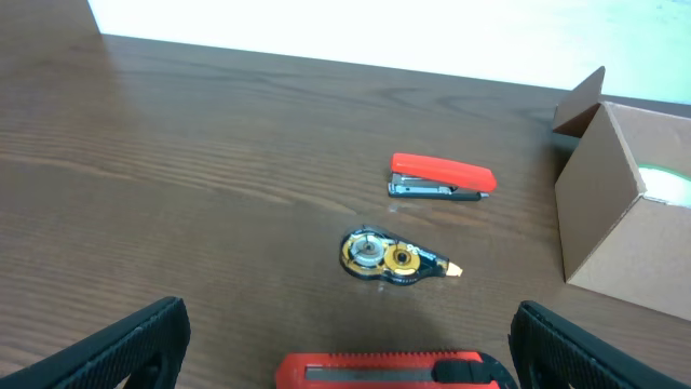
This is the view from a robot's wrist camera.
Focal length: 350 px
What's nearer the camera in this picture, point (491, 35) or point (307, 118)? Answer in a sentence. Point (307, 118) is nearer.
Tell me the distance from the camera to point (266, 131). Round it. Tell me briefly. Depth: 42 centimeters.
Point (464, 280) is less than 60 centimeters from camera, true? Yes.
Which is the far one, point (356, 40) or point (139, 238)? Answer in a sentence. It's point (356, 40).
